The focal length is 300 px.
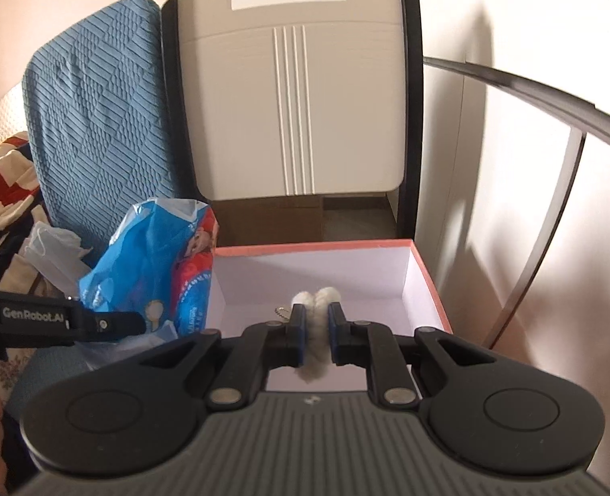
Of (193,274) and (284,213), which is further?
(284,213)

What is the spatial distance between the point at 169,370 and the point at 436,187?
69.7 centimetres

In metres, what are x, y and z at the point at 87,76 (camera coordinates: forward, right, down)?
(0.317, -0.348, -0.266)

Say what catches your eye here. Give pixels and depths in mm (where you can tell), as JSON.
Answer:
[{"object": "fluffy white keychain toy", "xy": [315, 340], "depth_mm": 120}, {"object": "open box", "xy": [425, 280], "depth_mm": 347}, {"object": "curved metal armrest", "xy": [550, 216], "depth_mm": 221}, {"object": "striped blanket", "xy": [8, 179]}]

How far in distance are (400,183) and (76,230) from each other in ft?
1.982

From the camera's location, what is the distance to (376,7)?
0.898 ft

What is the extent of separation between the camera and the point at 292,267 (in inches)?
17.12

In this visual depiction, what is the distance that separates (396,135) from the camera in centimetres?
36.0

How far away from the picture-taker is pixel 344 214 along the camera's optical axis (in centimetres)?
129.2

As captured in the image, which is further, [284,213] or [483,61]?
[284,213]

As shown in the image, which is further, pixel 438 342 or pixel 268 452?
pixel 438 342

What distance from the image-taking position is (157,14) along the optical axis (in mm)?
279

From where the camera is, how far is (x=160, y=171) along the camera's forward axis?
388 millimetres

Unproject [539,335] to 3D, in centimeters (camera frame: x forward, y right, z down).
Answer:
(24.6, 26.1, 10.1)

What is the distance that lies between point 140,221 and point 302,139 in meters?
0.242

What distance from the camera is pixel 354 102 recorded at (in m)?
0.342

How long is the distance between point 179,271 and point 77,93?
401 mm

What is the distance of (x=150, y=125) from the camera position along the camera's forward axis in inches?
13.83
